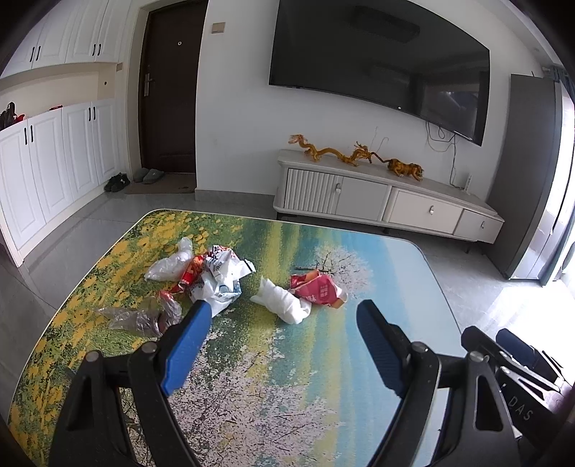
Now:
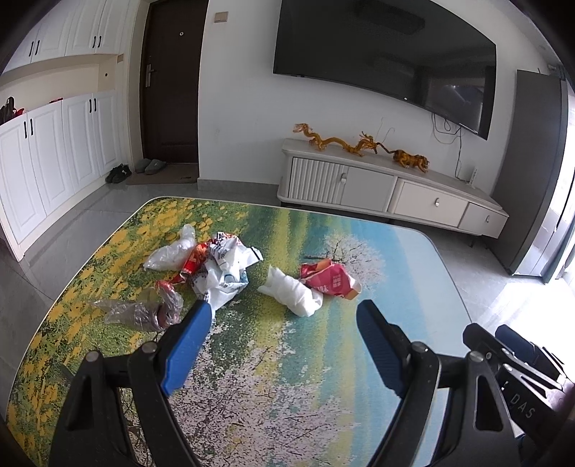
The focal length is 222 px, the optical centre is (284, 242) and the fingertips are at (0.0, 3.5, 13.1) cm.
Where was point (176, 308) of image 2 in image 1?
[175, 316]
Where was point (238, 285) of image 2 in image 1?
[232, 295]
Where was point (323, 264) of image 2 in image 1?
[311, 275]
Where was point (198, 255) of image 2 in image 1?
[195, 267]
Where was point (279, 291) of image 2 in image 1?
[269, 300]
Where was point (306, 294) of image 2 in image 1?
[294, 303]
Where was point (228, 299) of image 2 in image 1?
[222, 308]
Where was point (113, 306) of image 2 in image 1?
[116, 314]
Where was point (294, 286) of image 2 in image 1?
[283, 296]
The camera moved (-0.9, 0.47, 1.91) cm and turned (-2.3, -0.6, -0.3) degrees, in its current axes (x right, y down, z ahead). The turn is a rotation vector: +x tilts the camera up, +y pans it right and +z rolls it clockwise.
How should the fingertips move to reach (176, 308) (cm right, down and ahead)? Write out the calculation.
In image 1: (175, 316)
Lens distortion: too large to triangulate
Depth by eye ≈ 17.7 cm
Right of the camera ≈ -9.8 cm
Down from the camera ≈ 6.0 cm
From the fingertips = (right, down, depth) - fingertips = (-9.8, 6.0, 17.7) - (0.0, 3.5, 13.1) = (-9.8, 2.5, 4.6) cm
Would the fingertips close on that exact spot? no
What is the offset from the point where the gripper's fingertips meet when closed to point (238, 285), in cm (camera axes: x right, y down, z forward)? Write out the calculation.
In image 1: (232, 295)
Lens distortion: small
Corrected for the turn = (232, 295) rotated by (2.3, 0.6, 0.3) degrees = (235, 285)
Disparity in x = 235 - 238 = -3 px, too small to triangulate
Depth by eye ≈ 21.7 cm
Right of the camera ≈ -4.7 cm
Down from the camera ≈ 4.4 cm
From the fingertips = (right, down, depth) - fingertips = (-4.7, 4.4, 21.7) - (0.0, 3.5, 13.1) = (-4.7, 0.9, 8.6) cm
Would the fingertips close on that exact spot? no
